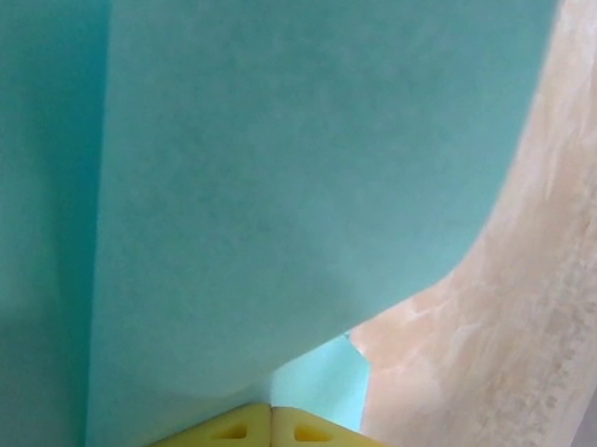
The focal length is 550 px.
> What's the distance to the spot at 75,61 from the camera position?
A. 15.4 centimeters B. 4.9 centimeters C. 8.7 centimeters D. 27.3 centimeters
B
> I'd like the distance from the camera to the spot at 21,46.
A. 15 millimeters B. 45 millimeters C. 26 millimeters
B
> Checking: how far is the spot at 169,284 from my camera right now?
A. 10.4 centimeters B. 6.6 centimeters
B
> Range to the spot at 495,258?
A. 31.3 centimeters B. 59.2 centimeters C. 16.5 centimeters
C
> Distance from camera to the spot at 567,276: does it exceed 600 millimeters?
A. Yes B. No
B
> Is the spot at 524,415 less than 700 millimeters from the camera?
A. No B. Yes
B
